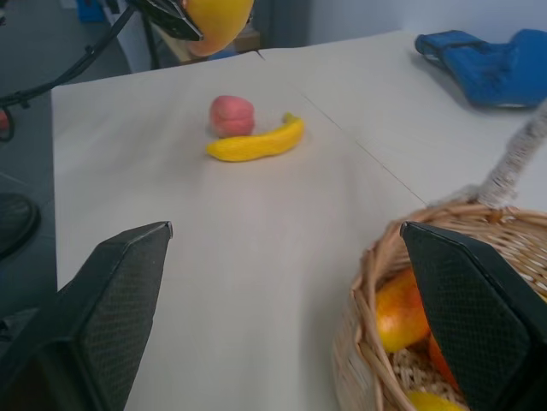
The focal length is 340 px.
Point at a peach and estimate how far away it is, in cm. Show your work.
Location: (232, 113)
Edges: (209, 116), (253, 116)
Span in the image = 253 − 209 = 44 px
True span ≈ 5.7 cm
Depth = focal length × true span / span in the image = 340 × 5.7 / 44 = 44.0 cm
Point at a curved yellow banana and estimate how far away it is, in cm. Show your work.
Location: (251, 147)
Edges: (218, 159), (303, 125)
Span in the image = √((303 − 218)² + (159 − 125)²) = 92 px
True span ≈ 12.4 cm
Depth = focal length × true span / span in the image = 340 × 12.4 / 92 = 45.8 cm
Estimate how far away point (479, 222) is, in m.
0.262
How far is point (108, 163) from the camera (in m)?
0.421
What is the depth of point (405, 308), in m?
0.229
